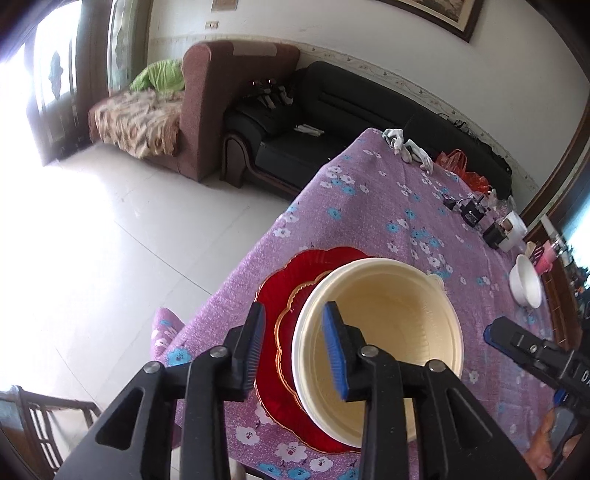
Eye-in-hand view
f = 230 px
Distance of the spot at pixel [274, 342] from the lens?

17.7 cm from the camera.

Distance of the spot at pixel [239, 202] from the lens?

136.6 cm from the camera.

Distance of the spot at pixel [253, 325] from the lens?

9.4 cm from the camera.

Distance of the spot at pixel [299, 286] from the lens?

21.3 cm from the camera.

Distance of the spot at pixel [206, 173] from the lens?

136.9 cm from the camera.

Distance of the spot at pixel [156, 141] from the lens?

116.0 cm from the camera.

